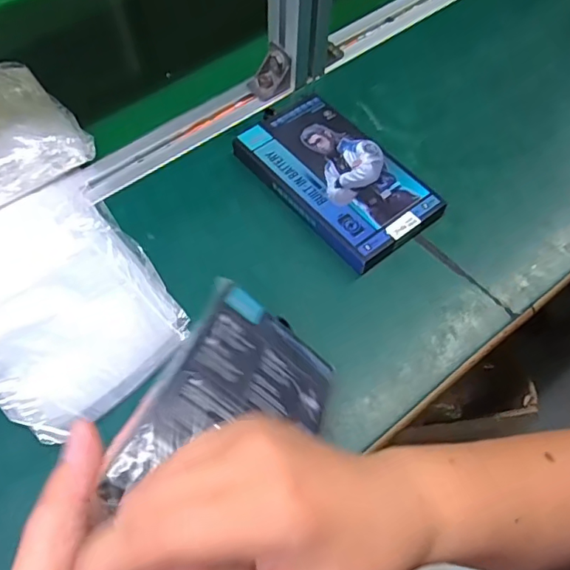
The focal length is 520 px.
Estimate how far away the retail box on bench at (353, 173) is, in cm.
44.3
